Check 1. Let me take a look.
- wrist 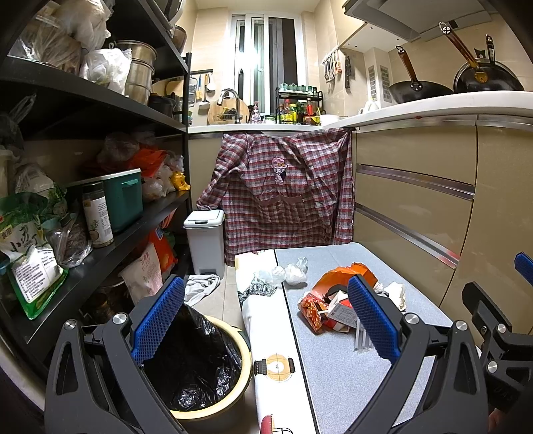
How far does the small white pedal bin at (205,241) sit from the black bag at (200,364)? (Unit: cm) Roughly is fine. About 69 cm
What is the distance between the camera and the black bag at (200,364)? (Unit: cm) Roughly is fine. About 37 cm
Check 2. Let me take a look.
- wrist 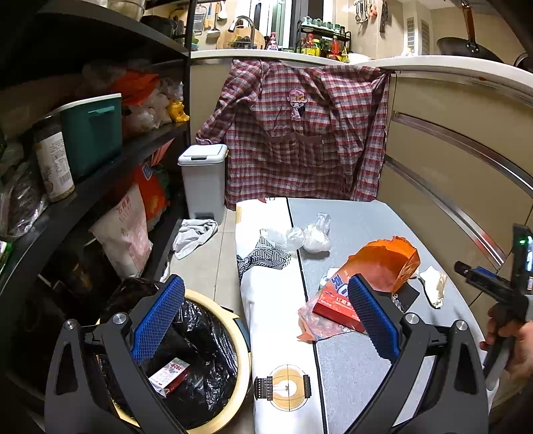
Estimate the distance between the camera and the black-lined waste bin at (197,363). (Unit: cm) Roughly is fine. About 28 cm
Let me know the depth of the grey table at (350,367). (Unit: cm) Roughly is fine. About 21 cm
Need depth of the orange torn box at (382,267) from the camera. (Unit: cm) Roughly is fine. About 30 cm
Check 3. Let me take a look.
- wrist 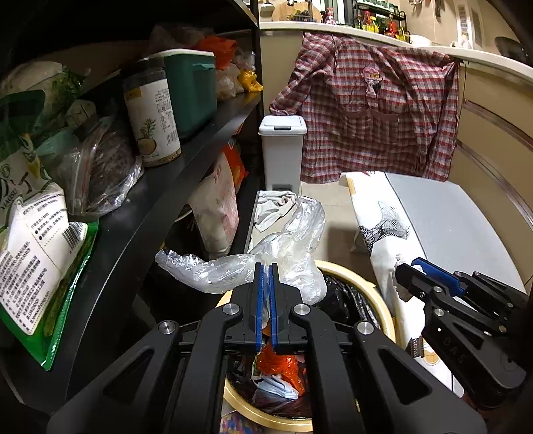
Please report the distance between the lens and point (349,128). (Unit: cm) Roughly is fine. About 91 cm
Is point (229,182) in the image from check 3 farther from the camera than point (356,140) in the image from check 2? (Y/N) N
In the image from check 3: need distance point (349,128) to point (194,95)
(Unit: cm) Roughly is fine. About 85 cm
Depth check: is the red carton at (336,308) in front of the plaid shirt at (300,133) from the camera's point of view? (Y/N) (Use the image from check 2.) Y
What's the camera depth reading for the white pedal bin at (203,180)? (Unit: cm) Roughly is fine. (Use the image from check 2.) About 84 cm
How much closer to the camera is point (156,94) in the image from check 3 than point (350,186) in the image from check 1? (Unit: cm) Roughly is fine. 70 cm
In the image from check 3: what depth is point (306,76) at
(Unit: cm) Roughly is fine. About 75 cm
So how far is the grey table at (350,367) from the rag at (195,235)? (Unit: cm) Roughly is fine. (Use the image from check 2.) About 80 cm
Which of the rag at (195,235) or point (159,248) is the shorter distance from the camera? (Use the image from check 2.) Point (159,248)
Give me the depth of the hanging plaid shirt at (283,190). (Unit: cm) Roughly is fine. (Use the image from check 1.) About 115 cm
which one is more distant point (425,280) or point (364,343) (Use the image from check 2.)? Point (425,280)
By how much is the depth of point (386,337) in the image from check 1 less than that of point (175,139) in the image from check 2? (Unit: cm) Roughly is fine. 82 cm
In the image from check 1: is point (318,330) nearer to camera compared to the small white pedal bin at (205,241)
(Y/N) Y
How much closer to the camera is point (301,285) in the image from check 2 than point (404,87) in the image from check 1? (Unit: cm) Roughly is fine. 25 cm
